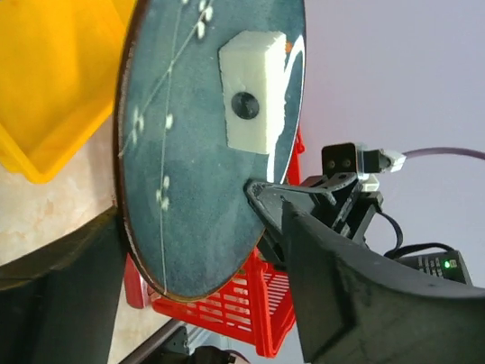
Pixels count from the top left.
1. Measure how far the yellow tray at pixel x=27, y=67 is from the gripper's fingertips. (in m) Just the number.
0.416
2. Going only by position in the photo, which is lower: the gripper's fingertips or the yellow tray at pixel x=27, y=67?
the gripper's fingertips
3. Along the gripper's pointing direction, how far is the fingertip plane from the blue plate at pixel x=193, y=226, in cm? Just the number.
1.9
